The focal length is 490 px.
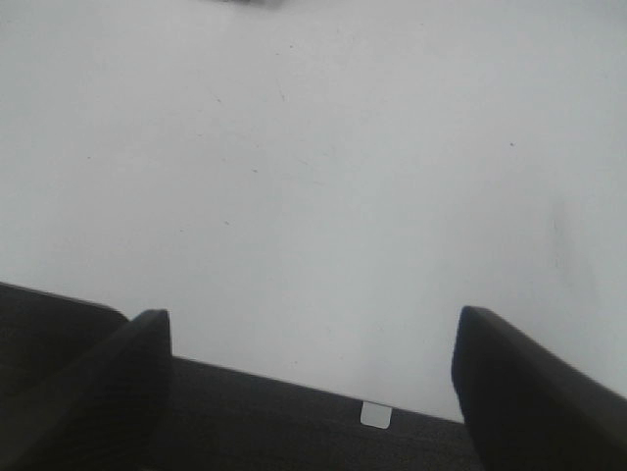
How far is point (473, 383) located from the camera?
110mm

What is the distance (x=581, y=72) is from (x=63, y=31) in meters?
0.507

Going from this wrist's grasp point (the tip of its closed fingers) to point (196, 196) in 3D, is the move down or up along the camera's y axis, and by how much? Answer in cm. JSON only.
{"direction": "up", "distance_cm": 4.8}

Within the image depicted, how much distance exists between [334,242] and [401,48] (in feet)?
0.717

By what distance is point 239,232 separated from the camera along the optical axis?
40.0 cm

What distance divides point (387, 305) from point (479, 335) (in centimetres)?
28.0

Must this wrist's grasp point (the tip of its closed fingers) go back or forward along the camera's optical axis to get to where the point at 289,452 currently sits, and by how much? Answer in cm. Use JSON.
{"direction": "forward", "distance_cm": 21.7}

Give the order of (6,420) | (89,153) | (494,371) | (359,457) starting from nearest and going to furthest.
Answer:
(6,420)
(494,371)
(359,457)
(89,153)

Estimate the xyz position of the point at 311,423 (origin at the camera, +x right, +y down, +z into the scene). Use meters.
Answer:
(-0.002, 0.146, 0.347)

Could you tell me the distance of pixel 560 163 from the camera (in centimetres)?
44.6

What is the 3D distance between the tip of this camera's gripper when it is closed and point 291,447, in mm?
254

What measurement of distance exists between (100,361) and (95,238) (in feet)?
1.094

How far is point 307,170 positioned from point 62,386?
1.156ft

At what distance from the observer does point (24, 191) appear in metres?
0.407

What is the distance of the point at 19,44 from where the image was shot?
46.6cm

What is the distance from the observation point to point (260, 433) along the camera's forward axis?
0.342 m

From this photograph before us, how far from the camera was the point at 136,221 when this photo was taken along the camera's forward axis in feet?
1.317

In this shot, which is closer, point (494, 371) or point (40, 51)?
point (494, 371)

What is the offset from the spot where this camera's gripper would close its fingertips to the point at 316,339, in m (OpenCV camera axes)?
(0.003, 0.061, 0.248)

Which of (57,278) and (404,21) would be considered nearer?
(57,278)

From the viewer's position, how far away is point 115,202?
0.407 metres

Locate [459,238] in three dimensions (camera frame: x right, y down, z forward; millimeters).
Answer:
(122, 19, 409)

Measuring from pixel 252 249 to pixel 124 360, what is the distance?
0.995 feet

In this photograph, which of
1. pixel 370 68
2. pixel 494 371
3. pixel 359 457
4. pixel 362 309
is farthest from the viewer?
pixel 370 68

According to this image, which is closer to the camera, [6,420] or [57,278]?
[6,420]

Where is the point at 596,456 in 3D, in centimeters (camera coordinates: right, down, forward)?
(3.9, 3.3, 6.7)

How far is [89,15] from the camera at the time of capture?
48.3 cm
